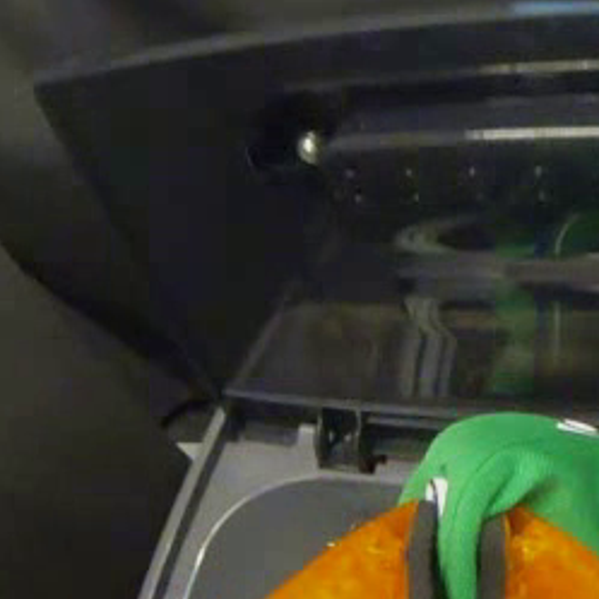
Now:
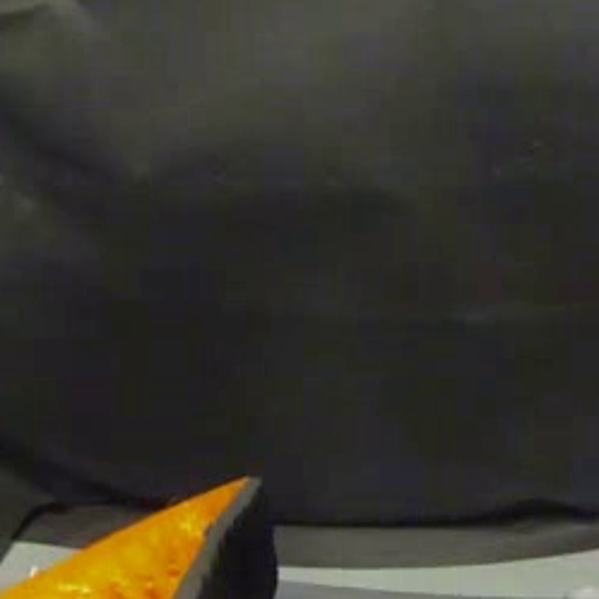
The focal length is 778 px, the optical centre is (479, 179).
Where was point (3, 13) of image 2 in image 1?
out of view
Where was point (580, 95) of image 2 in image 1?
out of view
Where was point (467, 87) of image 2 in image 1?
out of view
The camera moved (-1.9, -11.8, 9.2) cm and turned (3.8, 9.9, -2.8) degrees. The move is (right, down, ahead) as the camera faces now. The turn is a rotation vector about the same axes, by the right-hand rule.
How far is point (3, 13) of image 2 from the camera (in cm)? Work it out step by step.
Same point in image 1: out of view, so can't triangulate
Estimated depth ≈ 56.6 cm
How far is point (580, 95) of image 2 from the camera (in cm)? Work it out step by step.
Same point in image 1: out of view, so can't triangulate
Estimated depth ≈ 62.9 cm
